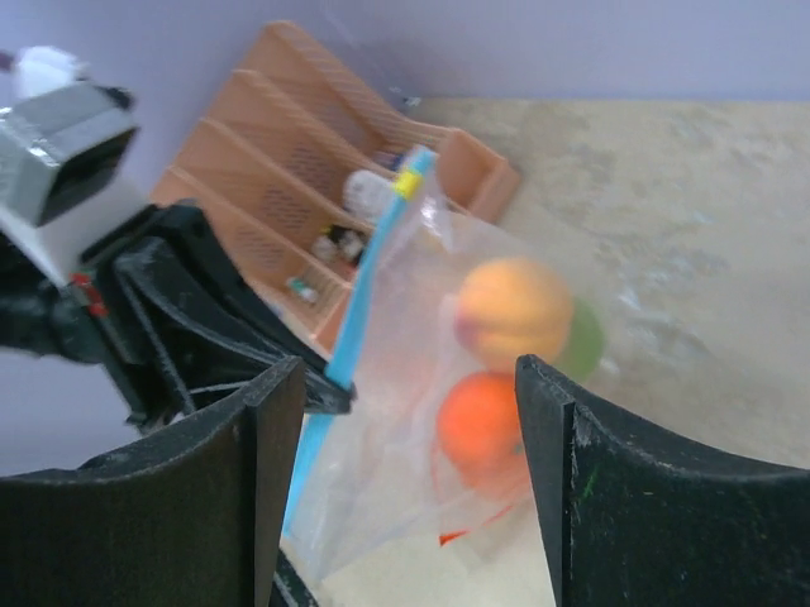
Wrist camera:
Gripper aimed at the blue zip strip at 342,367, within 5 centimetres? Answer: No
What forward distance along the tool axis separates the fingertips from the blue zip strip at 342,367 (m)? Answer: 0.052
